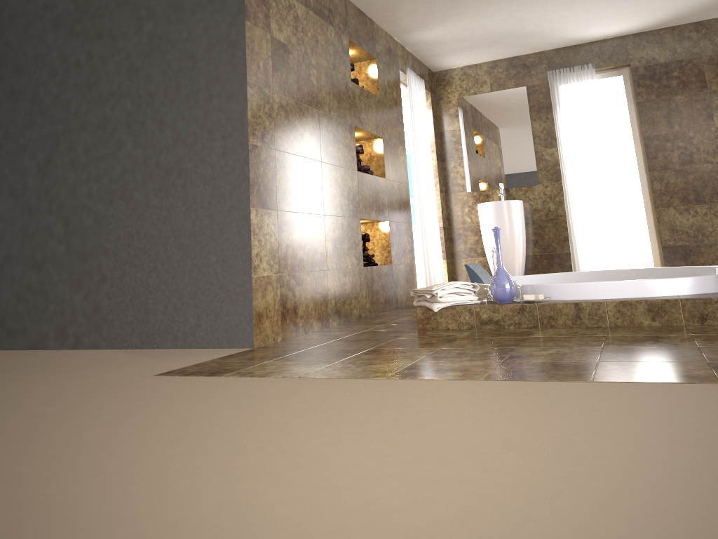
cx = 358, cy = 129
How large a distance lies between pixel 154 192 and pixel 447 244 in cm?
381

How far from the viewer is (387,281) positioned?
191 inches

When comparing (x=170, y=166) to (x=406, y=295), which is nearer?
(x=170, y=166)

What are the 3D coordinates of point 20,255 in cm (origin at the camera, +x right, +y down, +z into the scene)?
(-218, 81, 390)

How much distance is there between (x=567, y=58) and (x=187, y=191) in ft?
14.9

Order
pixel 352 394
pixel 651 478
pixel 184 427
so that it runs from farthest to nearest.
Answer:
pixel 352 394, pixel 184 427, pixel 651 478

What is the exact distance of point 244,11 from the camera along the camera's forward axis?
3486mm

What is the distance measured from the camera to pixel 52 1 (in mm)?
4192

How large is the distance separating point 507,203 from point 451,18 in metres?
1.93

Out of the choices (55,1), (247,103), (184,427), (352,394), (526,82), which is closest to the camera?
(184,427)

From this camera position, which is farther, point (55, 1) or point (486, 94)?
point (486, 94)

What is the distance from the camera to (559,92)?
6.42 metres

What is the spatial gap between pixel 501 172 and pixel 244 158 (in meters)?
3.88

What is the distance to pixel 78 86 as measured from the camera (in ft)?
12.9

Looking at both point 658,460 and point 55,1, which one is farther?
point 55,1

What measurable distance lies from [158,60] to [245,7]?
0.67 m

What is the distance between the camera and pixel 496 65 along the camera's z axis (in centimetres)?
676

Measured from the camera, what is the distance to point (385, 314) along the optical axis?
4575 mm

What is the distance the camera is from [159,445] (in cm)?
143

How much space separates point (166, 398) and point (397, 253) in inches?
130

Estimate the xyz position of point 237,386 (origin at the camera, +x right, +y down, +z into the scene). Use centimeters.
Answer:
(-42, 89, 210)

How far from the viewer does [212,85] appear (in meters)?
3.49

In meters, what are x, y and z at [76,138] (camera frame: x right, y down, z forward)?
(-1.80, 0.05, 3.87)
